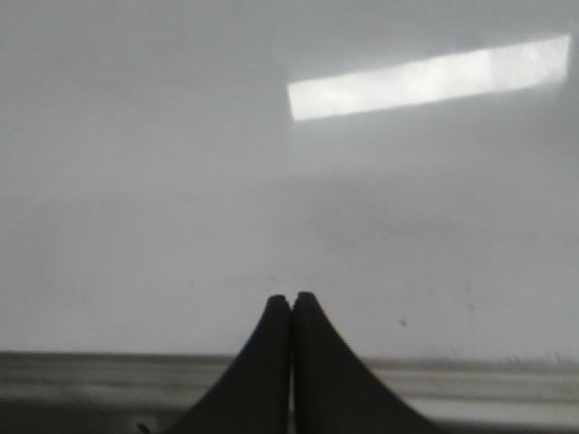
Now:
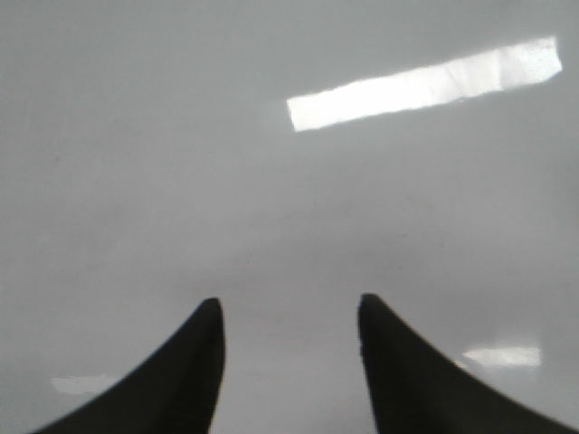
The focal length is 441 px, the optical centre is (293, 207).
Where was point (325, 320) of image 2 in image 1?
[283, 133]
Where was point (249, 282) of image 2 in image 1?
[186, 85]
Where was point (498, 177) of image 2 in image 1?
out of view
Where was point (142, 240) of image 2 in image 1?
[54, 34]
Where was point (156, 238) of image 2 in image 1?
[73, 31]
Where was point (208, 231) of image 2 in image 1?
[140, 22]
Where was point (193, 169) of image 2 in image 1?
out of view
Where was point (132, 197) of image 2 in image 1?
out of view
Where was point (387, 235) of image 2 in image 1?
[379, 25]
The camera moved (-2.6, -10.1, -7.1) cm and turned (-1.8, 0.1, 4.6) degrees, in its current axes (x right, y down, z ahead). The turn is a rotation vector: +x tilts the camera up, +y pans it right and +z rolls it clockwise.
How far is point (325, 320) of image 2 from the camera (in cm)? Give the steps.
In image 1: (283, 133)
Lens distortion: small
Corrected for the turn = (283, 133) rotated by (1.8, -0.1, -4.6) degrees = (276, 120)
Parallax in y = 120 − 320 = -200 px
Pixels from centre = 120 − 207 = -87 px
Depth = (focal length × move down − pixels from centre × move ahead) / parallax = (441 × (-10.1) − (-87) × (-7.1)) / (-200) = (-4454.1 − 617.7) / (-200) = -5071.8 / (-200) = 25.4 cm
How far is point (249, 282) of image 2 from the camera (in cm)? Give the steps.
In image 1: (186, 85)
Lens distortion: small
Corrected for the turn = (186, 85) rotated by (1.8, -0.1, -4.6) degrees = (174, 79)
Parallax in y = 79 − 282 = -203 px
Pixels from centre = 79 − 207 = -128 px
Depth = (focal length × move down − pixels from centre × move ahead) / parallax = (441 × (-10.1) − (-128) × (-7.1)) / (-203) = (-4454.1 − 908.8) / (-203) = -5362.9 / (-203) = 26.4 cm
